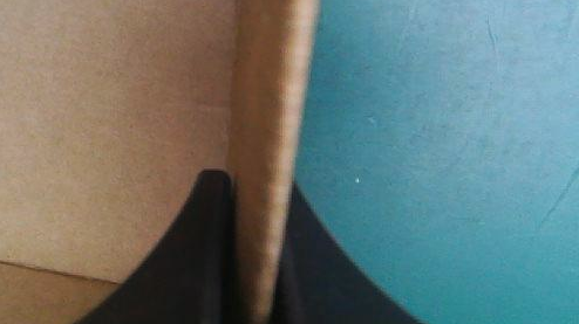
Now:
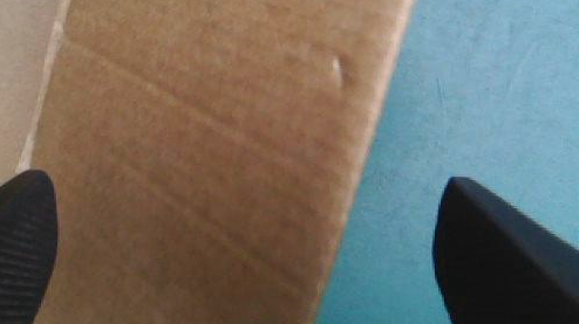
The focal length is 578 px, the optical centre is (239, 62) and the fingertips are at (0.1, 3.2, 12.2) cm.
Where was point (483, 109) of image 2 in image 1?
[543, 48]
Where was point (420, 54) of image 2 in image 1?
out of view
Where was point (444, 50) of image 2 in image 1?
out of view
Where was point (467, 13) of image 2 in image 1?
out of view
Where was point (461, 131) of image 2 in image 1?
[519, 75]
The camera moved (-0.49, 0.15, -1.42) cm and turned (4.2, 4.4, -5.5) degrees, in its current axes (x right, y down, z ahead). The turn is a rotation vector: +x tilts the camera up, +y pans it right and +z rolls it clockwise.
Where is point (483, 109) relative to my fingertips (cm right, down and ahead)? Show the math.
Same point in image 1: (543, 48)
Lens distortion: small
Without the rotation = (543, 48) rotated by (-4.2, -4.4, 5.5) degrees = (487, 116)
Parallax in y = 116 − 109 = 7 px, too small to triangulate
Depth ≈ 20.8 cm
Right of the camera = (x − centre x) × depth ÷ focal length = (483 − 239) × 20.8 ÷ 578 = 8.8 cm
Down from the camera = (y − centre y) × depth ÷ focal length = (109 − 62) × 20.8 ÷ 578 = 1.7 cm
From the fingertips = (right, down, depth) − fingertips = (8.8, 1.7, 20.8) − (0.1, 3.2, 12.2) = (8.7, -1.5, 8.6) cm
Between the fingers? no
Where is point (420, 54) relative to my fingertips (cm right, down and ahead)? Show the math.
Same point in image 1: out of view, so can't triangulate
Depth ≈ 20.8 cm
Right of the camera = (x − centre x) × depth ÷ focal length = (420 − 239) × 20.8 ÷ 578 = 6.5 cm
Down from the camera = (y − centre y) × depth ÷ focal length = (54 − 62) × 20.8 ÷ 578 = -0.3 cm
From the fingertips = (right, down, depth) − fingertips = (6.5, -0.3, 20.8) − (0.1, 3.2, 12.2) = (6.4, -3.5, 8.6) cm
Between the fingers? no
